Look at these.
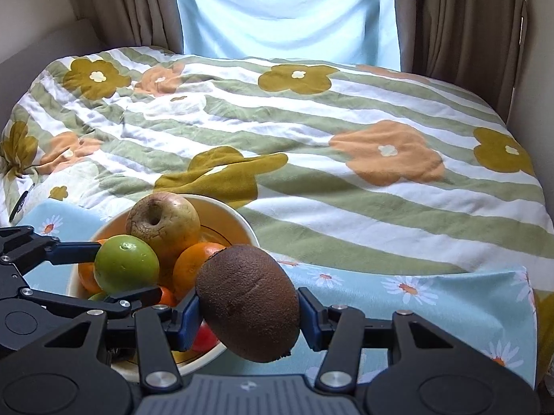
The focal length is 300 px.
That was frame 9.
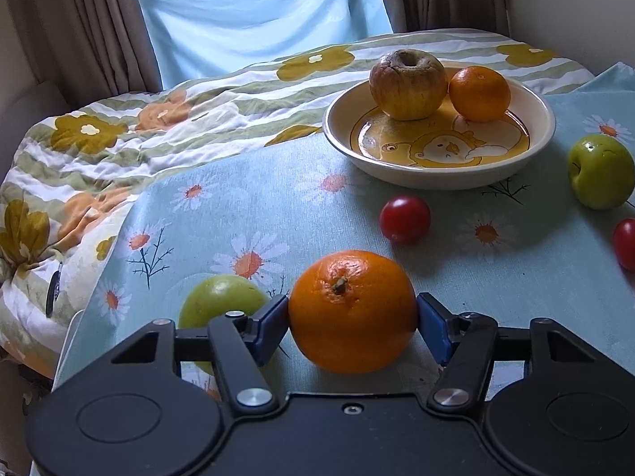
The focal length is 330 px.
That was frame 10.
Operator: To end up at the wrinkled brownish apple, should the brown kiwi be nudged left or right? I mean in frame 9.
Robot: Left
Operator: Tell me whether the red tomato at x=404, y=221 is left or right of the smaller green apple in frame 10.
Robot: Left
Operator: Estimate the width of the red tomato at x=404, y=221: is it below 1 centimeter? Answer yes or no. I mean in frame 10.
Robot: No
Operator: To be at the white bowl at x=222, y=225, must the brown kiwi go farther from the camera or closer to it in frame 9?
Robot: Farther
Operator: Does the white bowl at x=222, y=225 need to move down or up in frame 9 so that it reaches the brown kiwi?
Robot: Down
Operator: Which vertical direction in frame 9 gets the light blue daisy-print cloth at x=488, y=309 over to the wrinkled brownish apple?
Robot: Up
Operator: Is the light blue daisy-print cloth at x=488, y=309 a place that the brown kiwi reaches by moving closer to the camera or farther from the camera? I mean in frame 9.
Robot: Farther
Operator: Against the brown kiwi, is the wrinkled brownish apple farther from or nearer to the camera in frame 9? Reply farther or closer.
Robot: Farther
